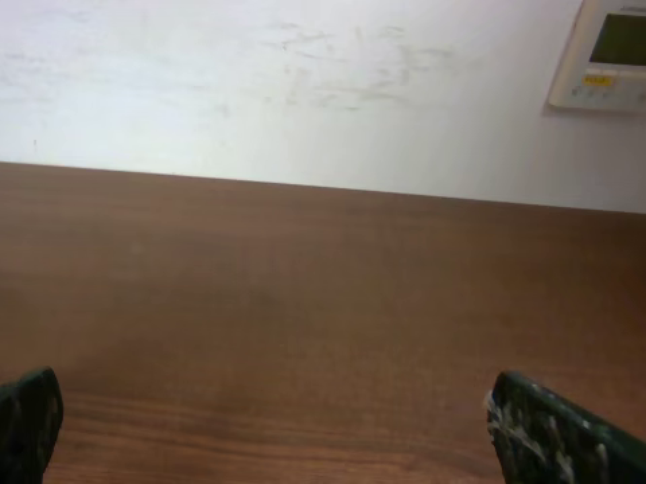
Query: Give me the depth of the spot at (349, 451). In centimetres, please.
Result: 27.8 centimetres
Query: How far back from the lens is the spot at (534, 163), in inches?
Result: 25.5 inches
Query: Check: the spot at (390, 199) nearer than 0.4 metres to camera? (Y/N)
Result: N
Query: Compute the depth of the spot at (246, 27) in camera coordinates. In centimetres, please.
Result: 52.7 centimetres
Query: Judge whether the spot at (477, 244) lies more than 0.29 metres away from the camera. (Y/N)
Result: Y
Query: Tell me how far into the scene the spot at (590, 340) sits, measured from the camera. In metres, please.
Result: 0.413 metres
